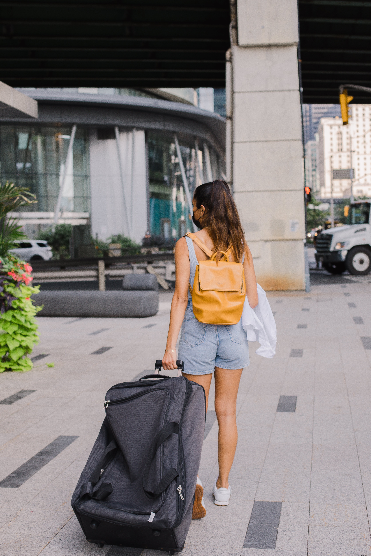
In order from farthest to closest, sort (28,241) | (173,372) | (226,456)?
1. (28,241)
2. (173,372)
3. (226,456)

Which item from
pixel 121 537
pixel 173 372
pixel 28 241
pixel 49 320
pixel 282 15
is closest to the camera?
pixel 121 537

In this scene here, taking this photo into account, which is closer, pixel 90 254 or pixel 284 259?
pixel 284 259

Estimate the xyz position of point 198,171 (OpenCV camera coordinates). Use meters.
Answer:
(1.24, -9.88, 50.97)

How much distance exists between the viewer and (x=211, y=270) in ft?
9.36

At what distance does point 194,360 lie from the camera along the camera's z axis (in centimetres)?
294

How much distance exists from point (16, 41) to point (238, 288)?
17385 millimetres

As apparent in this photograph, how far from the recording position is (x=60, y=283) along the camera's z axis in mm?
22188

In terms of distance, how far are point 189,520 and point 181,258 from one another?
4.24 ft

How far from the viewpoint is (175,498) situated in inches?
95.5

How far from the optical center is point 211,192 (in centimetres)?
296

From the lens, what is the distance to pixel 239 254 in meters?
2.98

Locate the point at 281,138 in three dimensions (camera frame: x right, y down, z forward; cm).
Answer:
(247, -357, 1408)

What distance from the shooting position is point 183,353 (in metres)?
2.96

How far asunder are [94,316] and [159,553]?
29.2ft

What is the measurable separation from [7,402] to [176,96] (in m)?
44.2

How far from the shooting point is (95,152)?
42375 millimetres

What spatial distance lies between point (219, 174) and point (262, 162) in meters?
49.6

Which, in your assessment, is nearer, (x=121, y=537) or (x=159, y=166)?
(x=121, y=537)

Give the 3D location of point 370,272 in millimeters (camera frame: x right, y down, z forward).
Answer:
(6880, -193, 20422)

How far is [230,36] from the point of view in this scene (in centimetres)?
1483

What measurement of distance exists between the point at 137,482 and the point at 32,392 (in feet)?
11.3

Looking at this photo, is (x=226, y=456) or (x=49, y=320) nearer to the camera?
(x=226, y=456)
